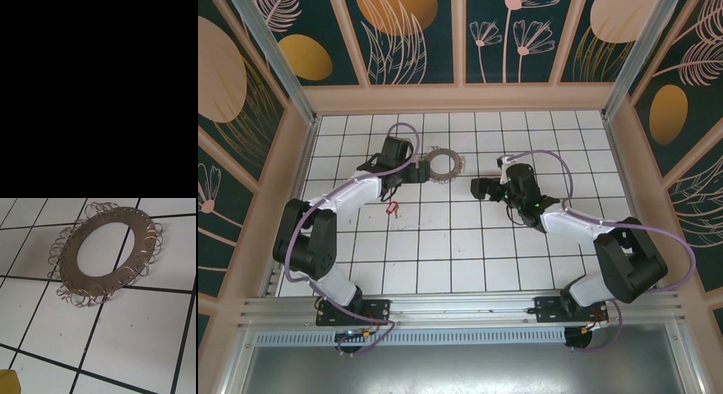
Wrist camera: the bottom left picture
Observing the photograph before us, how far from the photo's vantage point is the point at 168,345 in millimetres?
209

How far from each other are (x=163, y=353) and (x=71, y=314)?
12.3 cm

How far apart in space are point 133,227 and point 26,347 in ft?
0.661

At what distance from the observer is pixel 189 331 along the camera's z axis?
205 mm

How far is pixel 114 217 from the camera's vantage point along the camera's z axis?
32.6 cm

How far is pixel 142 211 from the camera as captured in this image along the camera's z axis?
30.2cm

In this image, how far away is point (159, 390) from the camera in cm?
19.7

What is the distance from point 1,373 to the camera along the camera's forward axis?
90 mm

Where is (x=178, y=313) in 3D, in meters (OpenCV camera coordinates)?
(0.077, 0.017, 0.218)

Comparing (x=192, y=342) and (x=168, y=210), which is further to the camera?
(x=168, y=210)

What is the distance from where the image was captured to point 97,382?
0.756 feet

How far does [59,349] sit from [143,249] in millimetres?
151

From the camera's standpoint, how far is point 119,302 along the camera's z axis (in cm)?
26.0

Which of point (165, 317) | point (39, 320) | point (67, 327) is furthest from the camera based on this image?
point (39, 320)

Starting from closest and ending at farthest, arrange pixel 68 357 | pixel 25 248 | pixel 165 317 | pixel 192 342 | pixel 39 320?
1. pixel 192 342
2. pixel 165 317
3. pixel 68 357
4. pixel 39 320
5. pixel 25 248

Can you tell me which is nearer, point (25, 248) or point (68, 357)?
point (68, 357)

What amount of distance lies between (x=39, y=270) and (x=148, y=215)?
17.6 cm

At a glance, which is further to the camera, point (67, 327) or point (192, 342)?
point (67, 327)

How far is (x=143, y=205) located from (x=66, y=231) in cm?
12.6

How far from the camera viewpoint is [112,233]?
316 millimetres

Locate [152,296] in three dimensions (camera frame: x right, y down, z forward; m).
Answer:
(0.057, 0.001, 0.241)

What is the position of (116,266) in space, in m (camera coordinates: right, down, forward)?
(0.022, -0.036, 0.286)

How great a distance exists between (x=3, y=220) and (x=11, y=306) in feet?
0.751
